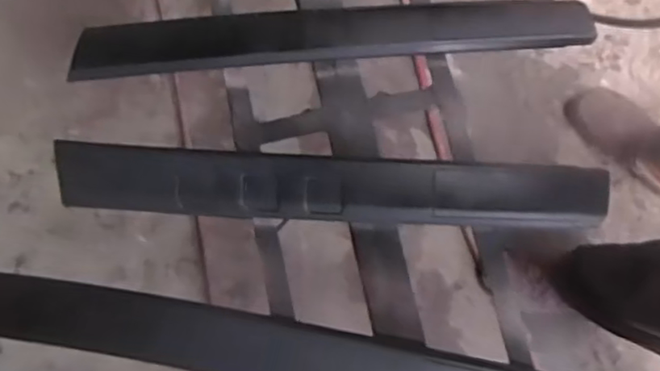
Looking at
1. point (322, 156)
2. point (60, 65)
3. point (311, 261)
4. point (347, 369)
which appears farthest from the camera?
point (60, 65)

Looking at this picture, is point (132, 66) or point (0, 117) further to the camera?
point (0, 117)

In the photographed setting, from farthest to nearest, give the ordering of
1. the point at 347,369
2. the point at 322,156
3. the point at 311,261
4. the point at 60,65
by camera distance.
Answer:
1. the point at 60,65
2. the point at 311,261
3. the point at 322,156
4. the point at 347,369

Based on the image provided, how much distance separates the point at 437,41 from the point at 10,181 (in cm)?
87.7

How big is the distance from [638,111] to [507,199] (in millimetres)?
659

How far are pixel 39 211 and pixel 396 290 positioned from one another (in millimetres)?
793

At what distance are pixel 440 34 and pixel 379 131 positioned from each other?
135 mm

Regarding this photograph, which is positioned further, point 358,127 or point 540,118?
point 540,118

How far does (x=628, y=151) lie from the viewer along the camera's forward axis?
1103 mm

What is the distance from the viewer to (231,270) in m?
1.16

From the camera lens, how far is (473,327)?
1118 millimetres

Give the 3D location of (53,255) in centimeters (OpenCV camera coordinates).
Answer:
(-51.1, 12.9, 113.8)

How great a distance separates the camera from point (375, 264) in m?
0.68

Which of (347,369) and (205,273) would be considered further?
(205,273)

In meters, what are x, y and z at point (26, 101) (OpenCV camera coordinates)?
(-0.606, -0.168, 1.226)

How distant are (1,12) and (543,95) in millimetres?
1104

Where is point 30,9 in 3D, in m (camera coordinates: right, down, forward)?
(-0.615, -0.362, 1.262)

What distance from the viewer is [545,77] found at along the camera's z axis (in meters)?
1.20

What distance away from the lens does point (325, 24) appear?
715 millimetres

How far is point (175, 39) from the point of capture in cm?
69.8

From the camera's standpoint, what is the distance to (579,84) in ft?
3.92

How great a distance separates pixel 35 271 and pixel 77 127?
0.947ft

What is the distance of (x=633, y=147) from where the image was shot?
109.4 centimetres
